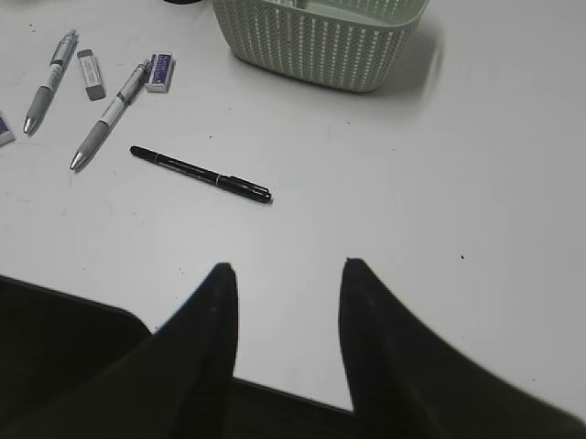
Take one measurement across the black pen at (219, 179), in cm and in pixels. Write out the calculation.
Real span ~ 13.7 cm
Edge pixels: (131, 147), (271, 198)
Span in pixels = sqrt((271 - 131)**2 + (198 - 147)**2) = 149 px
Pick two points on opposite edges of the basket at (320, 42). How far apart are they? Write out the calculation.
Real span ~ 17.4 cm
Edge pixels: (229, 46), (405, 46)
Span in pixels = 405 - 229 = 176 px
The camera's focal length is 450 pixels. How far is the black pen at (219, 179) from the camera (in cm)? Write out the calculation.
Depth = focal length * real span / span in pixels = 450 * 13.7 / 149 = 41.4 cm
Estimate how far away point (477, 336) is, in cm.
32.2
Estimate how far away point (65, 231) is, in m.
0.365
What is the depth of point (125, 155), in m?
0.406
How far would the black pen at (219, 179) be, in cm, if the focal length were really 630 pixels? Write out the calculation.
Depth = focal length * real span / span in pixels = 630 * 13.7 / 149 = 57.9 cm
